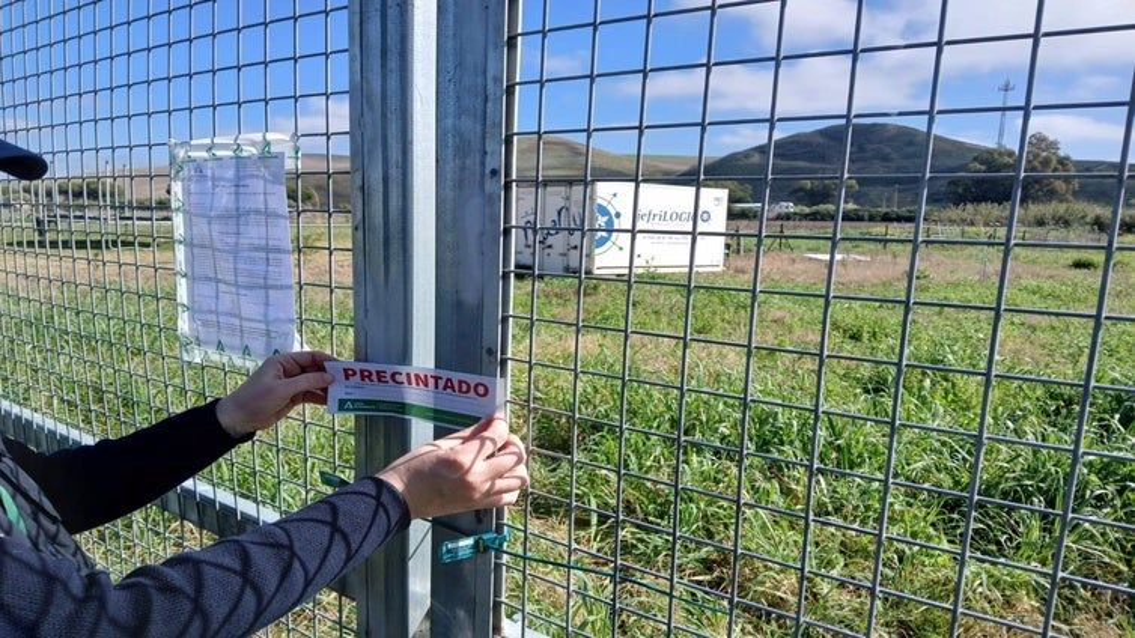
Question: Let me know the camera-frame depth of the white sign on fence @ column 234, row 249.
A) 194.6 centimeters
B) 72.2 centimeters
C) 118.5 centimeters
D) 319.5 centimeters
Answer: C) 118.5 centimeters

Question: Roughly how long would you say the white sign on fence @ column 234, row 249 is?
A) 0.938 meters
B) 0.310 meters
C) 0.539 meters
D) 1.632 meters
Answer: B) 0.310 meters

